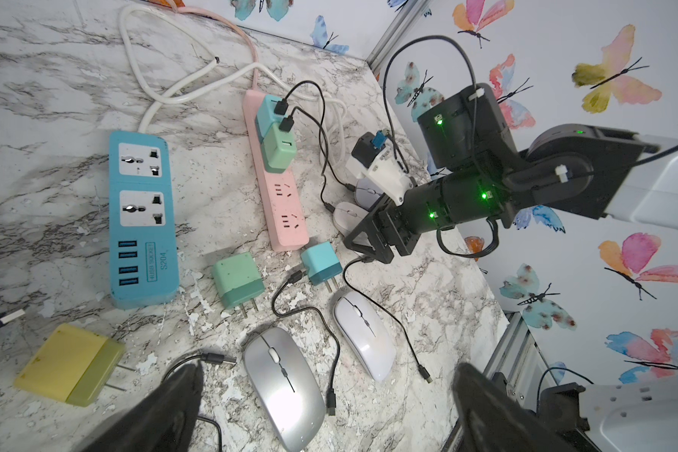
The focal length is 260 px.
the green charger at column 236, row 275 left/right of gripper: Left.
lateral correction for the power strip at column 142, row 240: Left.
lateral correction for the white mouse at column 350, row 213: Right.
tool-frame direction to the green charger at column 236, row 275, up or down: Down.
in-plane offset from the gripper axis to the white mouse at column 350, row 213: 1.8 in to the right, 3.0 in down.
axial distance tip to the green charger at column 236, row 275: 6.0 in.
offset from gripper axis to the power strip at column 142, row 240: 6.3 in to the left, 0.9 in down.
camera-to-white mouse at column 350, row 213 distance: 16.0 in.
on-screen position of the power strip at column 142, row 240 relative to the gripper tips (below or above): Above.
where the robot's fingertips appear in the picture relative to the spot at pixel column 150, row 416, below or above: Above.
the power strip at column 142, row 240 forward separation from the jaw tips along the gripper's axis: 5.4 in.
